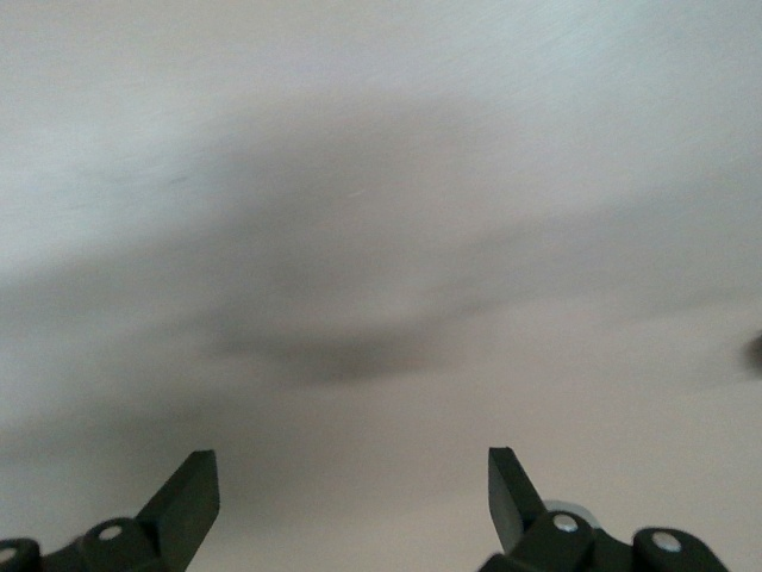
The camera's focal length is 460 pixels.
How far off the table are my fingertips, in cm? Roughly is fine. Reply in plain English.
The fingertips are 10 centimetres off the table.
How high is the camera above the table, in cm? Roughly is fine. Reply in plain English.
The camera is 22 centimetres above the table.
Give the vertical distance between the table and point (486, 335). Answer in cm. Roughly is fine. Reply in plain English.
Point (486, 335) is 0 centimetres above the table.
